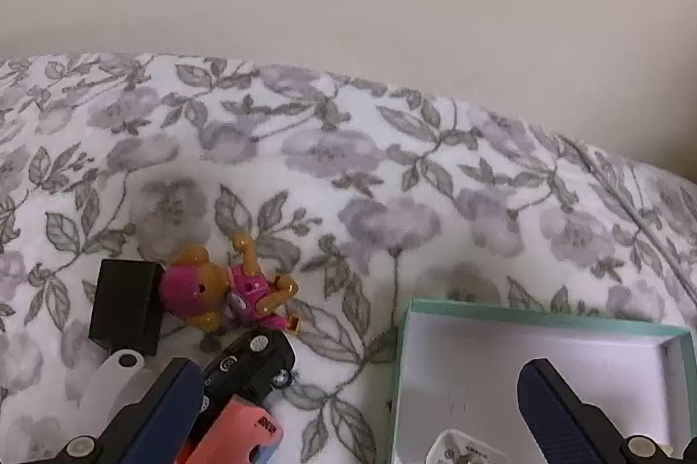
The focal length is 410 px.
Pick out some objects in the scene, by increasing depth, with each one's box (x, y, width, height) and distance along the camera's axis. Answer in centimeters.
white plastic object: [74, 349, 71, 88]; 15.9 cm
black box: [89, 259, 74, 97]; 20.3 cm
pink toy figure: [224, 233, 75, 100]; 22.1 cm

